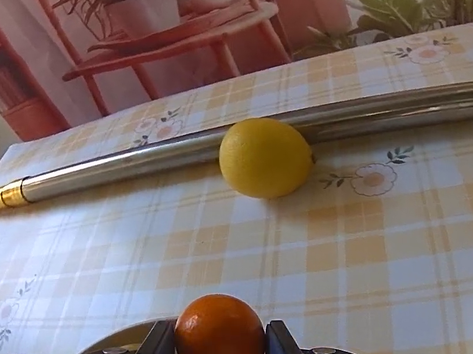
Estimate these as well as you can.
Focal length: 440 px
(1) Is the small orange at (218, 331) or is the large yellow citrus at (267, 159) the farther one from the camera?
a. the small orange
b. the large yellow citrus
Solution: b. the large yellow citrus
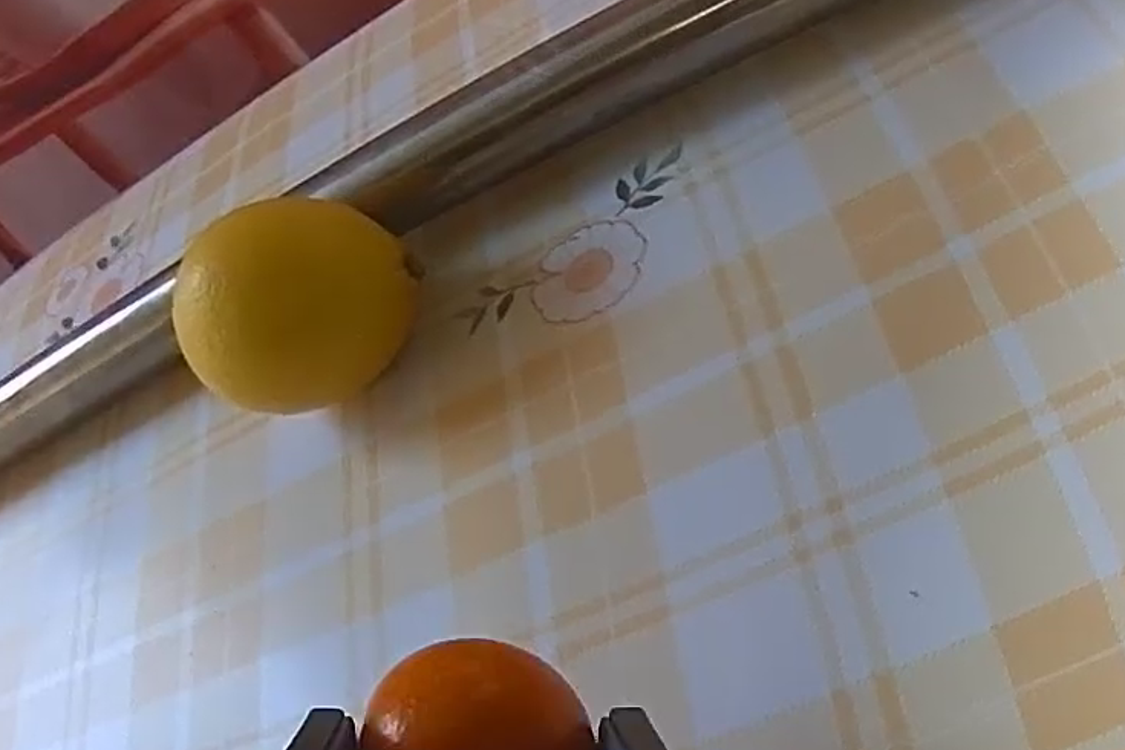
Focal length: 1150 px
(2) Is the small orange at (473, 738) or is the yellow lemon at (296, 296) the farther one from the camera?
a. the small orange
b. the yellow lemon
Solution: b. the yellow lemon
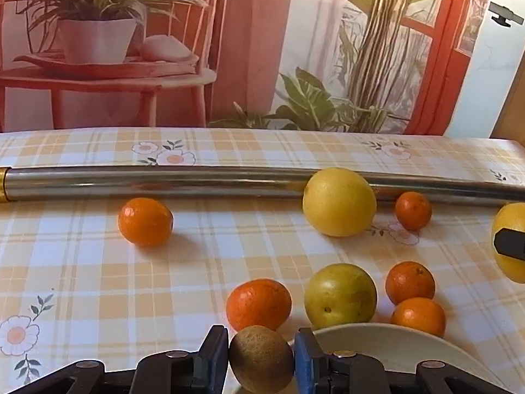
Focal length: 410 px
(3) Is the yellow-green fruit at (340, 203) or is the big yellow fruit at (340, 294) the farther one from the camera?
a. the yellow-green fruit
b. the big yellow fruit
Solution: a. the yellow-green fruit
